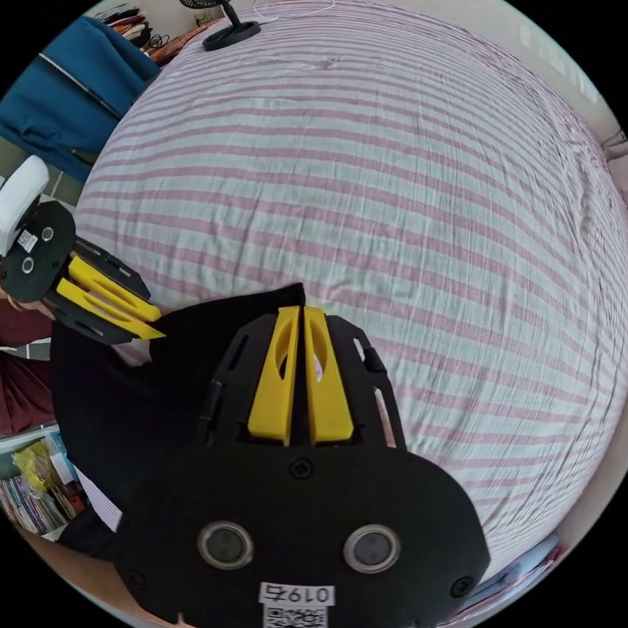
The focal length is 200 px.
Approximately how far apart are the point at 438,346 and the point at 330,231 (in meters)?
0.173

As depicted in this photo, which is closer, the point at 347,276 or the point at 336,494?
the point at 336,494

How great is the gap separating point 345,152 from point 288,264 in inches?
6.41

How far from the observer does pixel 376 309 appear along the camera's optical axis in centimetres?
20.9

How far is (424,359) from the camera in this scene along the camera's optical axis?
203 millimetres

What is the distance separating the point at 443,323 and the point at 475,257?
0.296 ft

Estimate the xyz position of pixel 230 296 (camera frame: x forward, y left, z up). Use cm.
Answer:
(22.5, 9.7, 2.0)

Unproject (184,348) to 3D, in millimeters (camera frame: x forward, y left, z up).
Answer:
(227, 164, -45)

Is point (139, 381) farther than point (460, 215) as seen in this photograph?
Yes

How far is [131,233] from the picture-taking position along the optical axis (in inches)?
9.54

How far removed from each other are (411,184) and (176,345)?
35.4 centimetres

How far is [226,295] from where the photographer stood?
226 millimetres

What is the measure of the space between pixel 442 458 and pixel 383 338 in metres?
0.187

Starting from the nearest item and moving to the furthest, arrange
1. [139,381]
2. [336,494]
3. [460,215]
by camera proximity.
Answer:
[336,494]
[460,215]
[139,381]

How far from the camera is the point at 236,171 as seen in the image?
0.729 feet

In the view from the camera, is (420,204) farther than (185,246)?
No

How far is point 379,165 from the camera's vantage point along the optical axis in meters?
0.204

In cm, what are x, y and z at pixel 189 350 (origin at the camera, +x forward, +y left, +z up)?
(22.6, 15.6, -4.6)

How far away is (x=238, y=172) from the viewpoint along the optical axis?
22.2 cm

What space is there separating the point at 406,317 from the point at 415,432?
13.8 cm

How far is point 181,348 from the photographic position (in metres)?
0.227

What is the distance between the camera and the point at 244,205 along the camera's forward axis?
0.728 feet

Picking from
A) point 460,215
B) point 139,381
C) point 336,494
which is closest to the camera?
point 336,494
